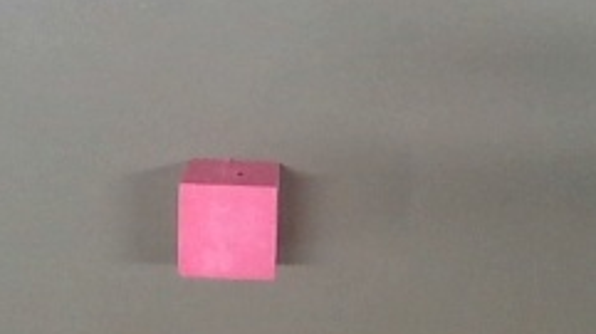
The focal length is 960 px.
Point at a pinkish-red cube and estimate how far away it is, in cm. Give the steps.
Location: (228, 221)
Endpoints: (176, 217), (277, 222)
Size in the image = sqrt((277 - 176)**2 + (222 - 217)**2) = 101 px
Physical size ~ 6.2 cm
Distance from the camera = focal length * physical size / size in the image = 960 * 6.2 / 101 = 58.9 cm
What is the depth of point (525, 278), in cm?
64.4
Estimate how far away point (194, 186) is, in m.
0.58
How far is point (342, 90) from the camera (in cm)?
63.2
